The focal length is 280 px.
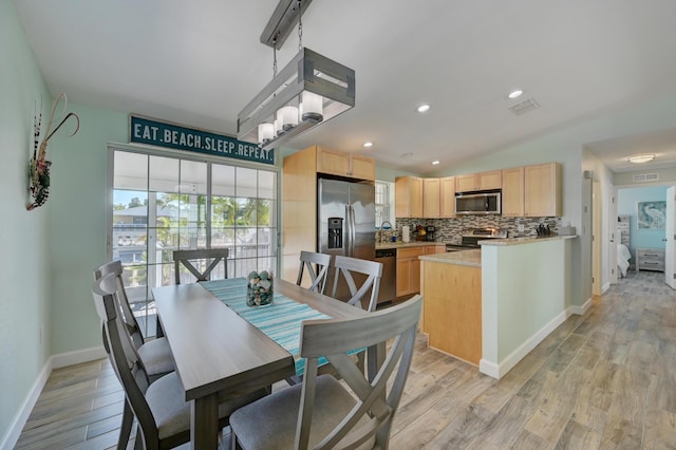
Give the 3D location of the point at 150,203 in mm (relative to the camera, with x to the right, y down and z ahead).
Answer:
(-1949, -225, 2879)

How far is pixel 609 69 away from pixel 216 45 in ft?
11.9

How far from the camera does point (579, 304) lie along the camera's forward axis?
12.8ft

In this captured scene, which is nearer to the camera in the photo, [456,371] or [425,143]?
[456,371]

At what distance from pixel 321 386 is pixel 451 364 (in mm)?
1740

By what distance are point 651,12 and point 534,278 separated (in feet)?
7.65

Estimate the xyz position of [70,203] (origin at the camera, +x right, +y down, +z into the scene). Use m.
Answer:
(-2.37, -0.19, 2.46)

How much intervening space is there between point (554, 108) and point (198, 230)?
454 cm

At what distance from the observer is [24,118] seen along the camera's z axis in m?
1.80

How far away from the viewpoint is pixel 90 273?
8.35 feet

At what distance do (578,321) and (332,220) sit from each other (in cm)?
347

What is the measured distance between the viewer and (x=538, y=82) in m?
2.88

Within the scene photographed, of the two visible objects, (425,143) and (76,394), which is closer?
(76,394)

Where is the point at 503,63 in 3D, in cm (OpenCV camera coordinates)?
(151, -147, 253)

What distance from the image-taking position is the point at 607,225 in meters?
5.32

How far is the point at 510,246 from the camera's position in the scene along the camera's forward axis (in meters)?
2.48

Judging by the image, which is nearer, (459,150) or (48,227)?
(48,227)

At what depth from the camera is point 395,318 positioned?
0.83 meters

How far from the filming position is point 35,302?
2.02m

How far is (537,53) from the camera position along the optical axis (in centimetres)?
243

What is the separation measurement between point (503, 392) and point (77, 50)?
3.92 meters

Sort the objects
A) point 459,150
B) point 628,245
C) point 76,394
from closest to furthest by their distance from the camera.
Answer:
point 76,394
point 459,150
point 628,245

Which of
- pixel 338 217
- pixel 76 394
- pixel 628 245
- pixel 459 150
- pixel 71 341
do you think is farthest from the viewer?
pixel 628 245
